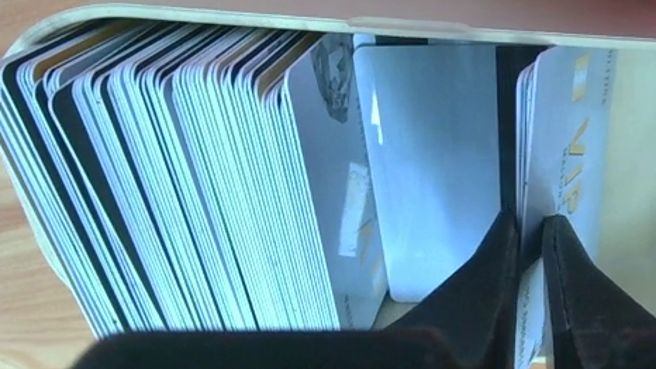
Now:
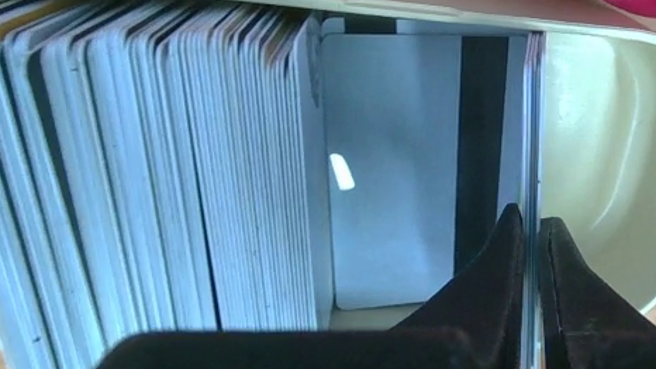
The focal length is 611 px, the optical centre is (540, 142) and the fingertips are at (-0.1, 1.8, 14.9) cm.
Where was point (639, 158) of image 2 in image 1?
out of view
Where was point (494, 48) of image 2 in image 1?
[529, 55]
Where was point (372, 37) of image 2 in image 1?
[403, 48]
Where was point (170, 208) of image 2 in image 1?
[198, 223]
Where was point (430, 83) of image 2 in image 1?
[466, 93]
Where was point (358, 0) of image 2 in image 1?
[364, 21]
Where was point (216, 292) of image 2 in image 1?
[248, 292]
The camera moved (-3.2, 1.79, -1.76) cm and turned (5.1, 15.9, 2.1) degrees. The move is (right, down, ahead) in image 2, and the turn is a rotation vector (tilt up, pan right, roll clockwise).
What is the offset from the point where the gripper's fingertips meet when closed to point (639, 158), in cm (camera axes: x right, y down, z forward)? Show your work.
Same point in image 1: out of view, so can't triangulate
Estimated depth ≈ 21.2 cm
Right of the camera = (x − centre x) × depth ÷ focal length = (639 − 540) × 21.2 ÷ 611 = 3.4 cm
Down from the camera = (y − centre y) × depth ÷ focal length = (158 − 142) × 21.2 ÷ 611 = 0.6 cm
From the fingertips = (right, down, depth) − fingertips = (3.4, 0.6, 21.2) − (-0.1, 1.8, 14.9) = (3.5, -1.2, 6.3) cm
Between the fingers? no
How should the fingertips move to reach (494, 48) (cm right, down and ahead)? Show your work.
Same point in image 1: (529, 55)
Lens distortion: small
Without the rotation = (529, 55) rotated by (-5.1, -15.9, -2.1) degrees = (352, 111)
Parallax in x = 352 − 494 = -142 px
Pixels from centre = 352 − 540 = -188 px
Depth = (focal length × move right − pixels from centre × move ahead) ÷ parallax = (611 × (-3.2) − (-188) × (-1.76)) ÷ (-142) = (-1955.2 − 330.88) ÷ (-142) = -2286.08 ÷ (-142) = 16.1 cm
Right of the camera = (x − centre x) × depth ÷ focal length = (494 − 540) × 16.1 ÷ 611 = -1.2 cm
Down from the camera = (y − centre y) × depth ÷ focal length = (48 − 142) × 16.1 ÷ 611 = -2.5 cm
From the fingertips = (right, down, depth) − fingertips = (-1.2, -2.5, 16.1) − (-0.1, 1.8, 14.9) = (-1.1, -4.3, 1.2) cm
Between the fingers? no
